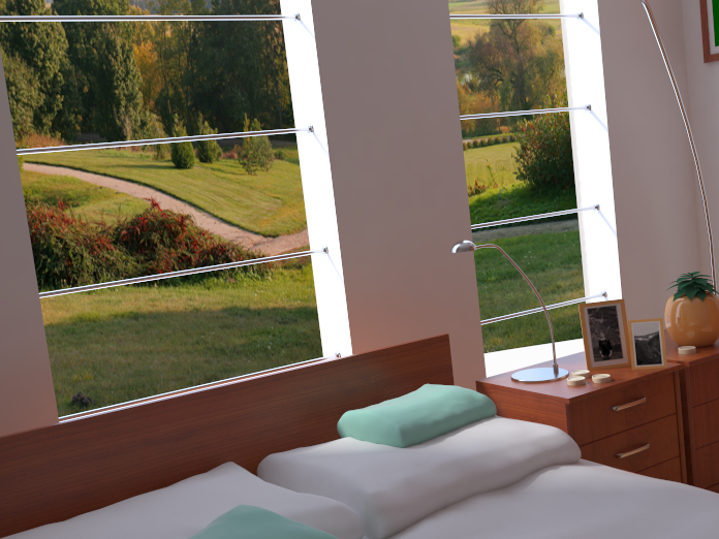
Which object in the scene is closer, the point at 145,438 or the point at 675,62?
the point at 145,438

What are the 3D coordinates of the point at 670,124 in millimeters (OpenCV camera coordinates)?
(1208, -562, 3558)

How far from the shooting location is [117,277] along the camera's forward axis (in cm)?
454

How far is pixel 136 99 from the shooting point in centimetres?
457

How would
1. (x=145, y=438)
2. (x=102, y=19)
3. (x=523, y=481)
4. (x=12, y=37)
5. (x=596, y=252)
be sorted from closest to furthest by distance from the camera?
(x=523, y=481)
(x=145, y=438)
(x=102, y=19)
(x=596, y=252)
(x=12, y=37)

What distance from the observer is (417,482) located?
6.44 feet

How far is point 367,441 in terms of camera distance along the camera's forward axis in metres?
2.27

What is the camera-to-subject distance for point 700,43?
353cm

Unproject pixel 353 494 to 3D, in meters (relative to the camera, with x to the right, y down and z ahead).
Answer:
(-0.01, 0.48, 1.95)

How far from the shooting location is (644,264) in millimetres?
3497

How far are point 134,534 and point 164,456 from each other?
43 cm

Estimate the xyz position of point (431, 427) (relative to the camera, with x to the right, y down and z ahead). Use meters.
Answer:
(0.17, 0.38, 2.21)

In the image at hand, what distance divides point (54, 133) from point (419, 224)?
2.24 metres

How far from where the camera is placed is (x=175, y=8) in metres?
4.64

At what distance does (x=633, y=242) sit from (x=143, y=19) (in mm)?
1966

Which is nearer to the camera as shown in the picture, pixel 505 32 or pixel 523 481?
pixel 523 481

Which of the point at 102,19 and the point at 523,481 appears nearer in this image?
the point at 523,481

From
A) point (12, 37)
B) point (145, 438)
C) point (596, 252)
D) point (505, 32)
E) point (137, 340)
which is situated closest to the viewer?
point (145, 438)

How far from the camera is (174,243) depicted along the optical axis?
4.67 m

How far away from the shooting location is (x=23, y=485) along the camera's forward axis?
6.78 feet

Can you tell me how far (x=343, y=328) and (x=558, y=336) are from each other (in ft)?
9.28

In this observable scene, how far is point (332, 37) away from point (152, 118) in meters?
2.08

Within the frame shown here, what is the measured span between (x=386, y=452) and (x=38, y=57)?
10.0 ft
